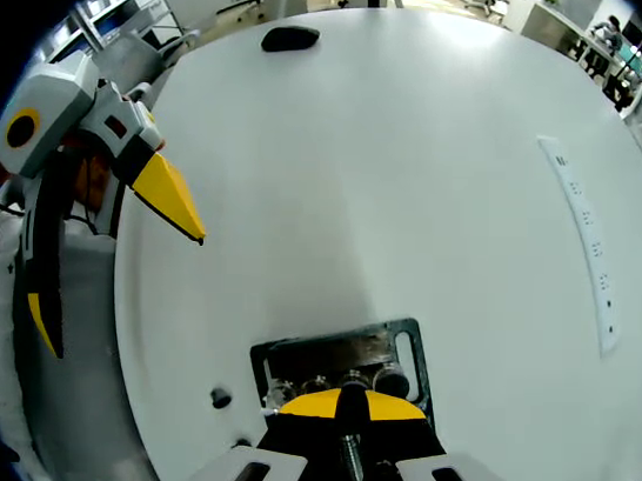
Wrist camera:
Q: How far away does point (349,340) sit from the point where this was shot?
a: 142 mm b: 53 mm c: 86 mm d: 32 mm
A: a: 142 mm
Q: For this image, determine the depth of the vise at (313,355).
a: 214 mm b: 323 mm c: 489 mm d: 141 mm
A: d: 141 mm
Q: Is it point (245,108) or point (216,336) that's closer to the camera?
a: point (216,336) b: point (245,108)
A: a: point (216,336)
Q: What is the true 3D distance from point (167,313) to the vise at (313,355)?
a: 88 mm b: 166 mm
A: b: 166 mm
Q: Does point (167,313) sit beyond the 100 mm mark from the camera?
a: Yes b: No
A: a: Yes
